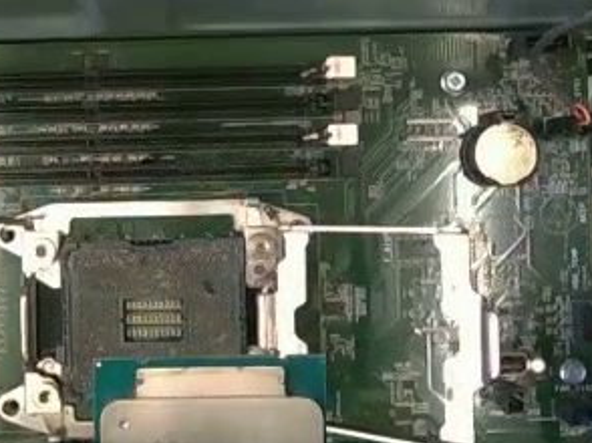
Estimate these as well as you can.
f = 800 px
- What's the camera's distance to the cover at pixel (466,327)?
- About 22.5 cm from the camera.
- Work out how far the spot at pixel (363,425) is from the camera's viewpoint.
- Roughly 26.8 cm.
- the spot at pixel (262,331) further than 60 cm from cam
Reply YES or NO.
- NO.
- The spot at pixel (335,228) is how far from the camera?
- I'd estimate 26.3 cm.
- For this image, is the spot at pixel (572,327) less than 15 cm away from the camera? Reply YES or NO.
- NO.
